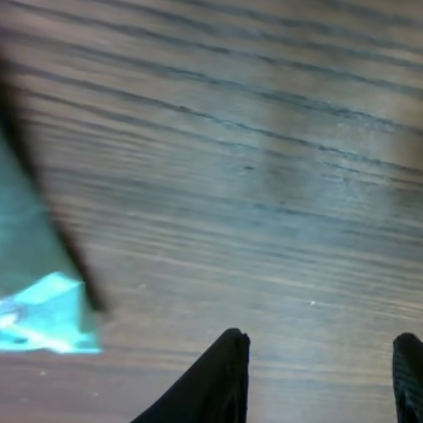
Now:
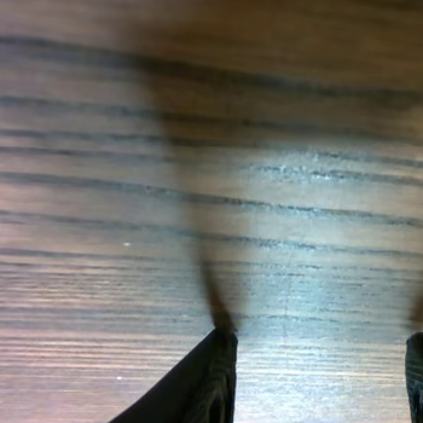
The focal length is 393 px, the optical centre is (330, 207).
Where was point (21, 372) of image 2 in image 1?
[236, 285]
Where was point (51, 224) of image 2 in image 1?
[409, 137]
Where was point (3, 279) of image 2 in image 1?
[321, 184]
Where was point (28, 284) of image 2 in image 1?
[336, 191]
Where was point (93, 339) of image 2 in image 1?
[333, 254]
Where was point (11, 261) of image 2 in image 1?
[345, 167]
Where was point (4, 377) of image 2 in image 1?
[217, 288]
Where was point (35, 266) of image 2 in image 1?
[359, 174]
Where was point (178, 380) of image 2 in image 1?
on the gripper
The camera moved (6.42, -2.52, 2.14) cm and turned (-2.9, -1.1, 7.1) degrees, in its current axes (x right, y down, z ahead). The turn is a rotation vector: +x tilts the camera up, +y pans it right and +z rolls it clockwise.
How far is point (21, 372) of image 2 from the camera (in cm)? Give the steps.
In image 1: (236, 285)
Lens distortion: too large to triangulate
Depth by eye ≈ 11.3 cm
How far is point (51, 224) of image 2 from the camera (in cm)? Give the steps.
In image 1: (409, 137)
Lens distortion: small
Without the rotation = (409, 137) rotated by (2.9, 1.1, -7.1) degrees = (407, 106)
Disparity in x = 407 - 51 = 356 px
Pixels from centre = 407 - 330 = 77 px
Depth = (focal length * move right - pixels from centre * move ahead) / disparity = (393 * 6.42 - 77 * 2.14) / 356 = (2523.06 - 164.78) / 356 = 2358.28 / 356 = 6.6 cm
